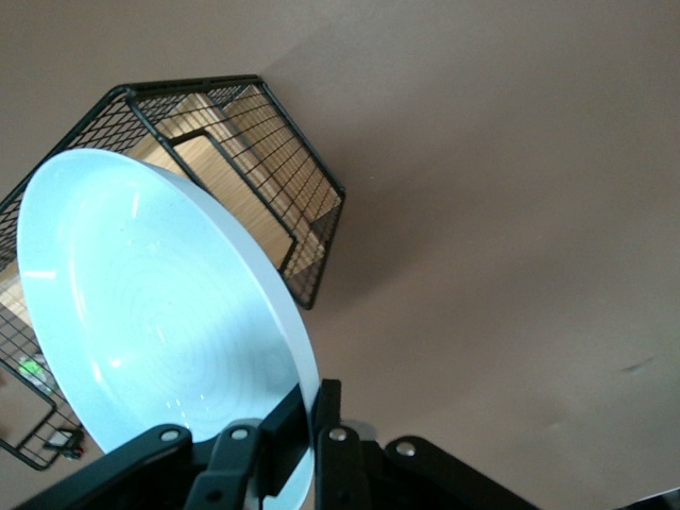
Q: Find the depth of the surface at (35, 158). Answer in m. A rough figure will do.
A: Roughly 0.48 meters
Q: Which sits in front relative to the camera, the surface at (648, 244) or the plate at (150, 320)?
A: The plate at (150, 320)
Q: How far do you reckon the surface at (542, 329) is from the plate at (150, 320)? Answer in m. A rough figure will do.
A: Roughly 0.47 meters
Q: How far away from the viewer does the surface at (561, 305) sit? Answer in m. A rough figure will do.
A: Roughly 0.50 meters
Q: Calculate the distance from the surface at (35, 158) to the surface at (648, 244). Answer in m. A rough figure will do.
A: Roughly 0.72 meters
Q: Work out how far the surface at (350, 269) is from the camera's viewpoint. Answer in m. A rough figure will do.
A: Roughly 0.51 meters
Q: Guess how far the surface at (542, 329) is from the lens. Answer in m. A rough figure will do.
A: Roughly 0.52 meters
